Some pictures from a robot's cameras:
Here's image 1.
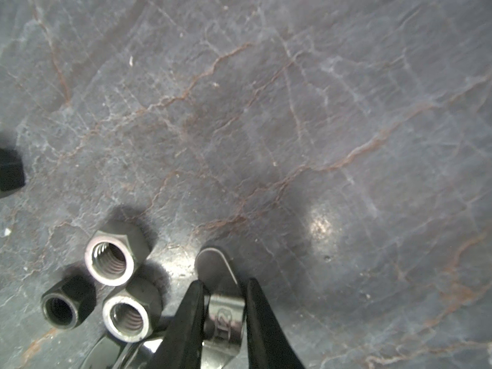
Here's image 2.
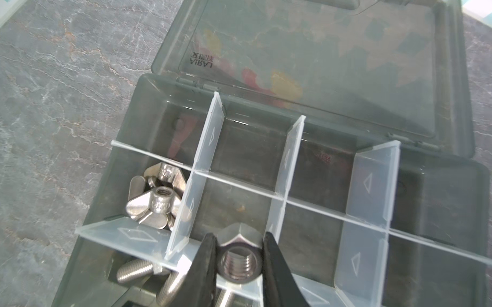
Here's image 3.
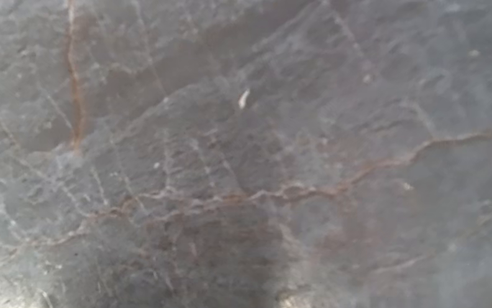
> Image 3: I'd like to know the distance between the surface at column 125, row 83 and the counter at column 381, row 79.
The segment joining the surface at column 125, row 83 and the counter at column 381, row 79 has a length of 49 mm.
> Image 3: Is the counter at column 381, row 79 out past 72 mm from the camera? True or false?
true
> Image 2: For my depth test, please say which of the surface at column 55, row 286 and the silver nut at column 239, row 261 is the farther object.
Depth comparison of the surface at column 55, row 286 and the silver nut at column 239, row 261: the farther is the surface at column 55, row 286.
